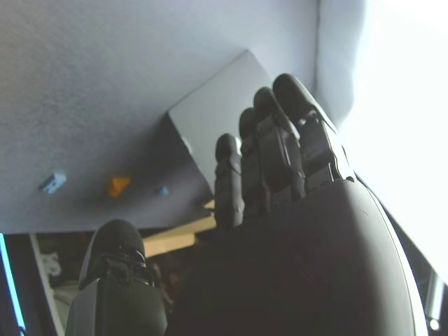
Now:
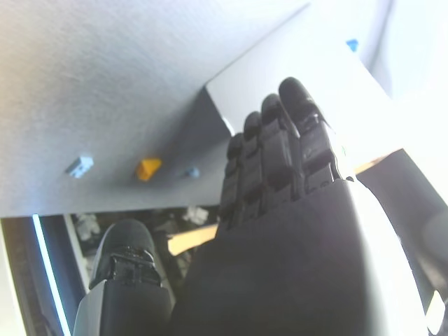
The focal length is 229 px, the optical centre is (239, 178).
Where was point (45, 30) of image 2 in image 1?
[34, 69]
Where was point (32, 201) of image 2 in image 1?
[5, 218]
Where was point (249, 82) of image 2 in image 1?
[203, 109]
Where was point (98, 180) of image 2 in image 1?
[69, 197]
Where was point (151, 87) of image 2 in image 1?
[120, 113]
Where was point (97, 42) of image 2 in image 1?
[75, 78]
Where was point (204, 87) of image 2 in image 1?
[166, 113]
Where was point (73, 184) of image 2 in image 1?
[45, 201]
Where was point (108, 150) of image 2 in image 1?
[80, 167]
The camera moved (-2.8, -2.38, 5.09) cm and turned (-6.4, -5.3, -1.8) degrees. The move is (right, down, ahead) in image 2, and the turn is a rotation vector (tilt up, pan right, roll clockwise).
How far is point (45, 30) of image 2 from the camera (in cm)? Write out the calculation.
In image 1: (34, 69)
Lens distortion: too large to triangulate
Depth ~ 15.2 cm
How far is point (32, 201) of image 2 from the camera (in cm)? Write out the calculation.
In image 1: (5, 218)
Lens distortion: too large to triangulate
Depth ~ 32.4 cm
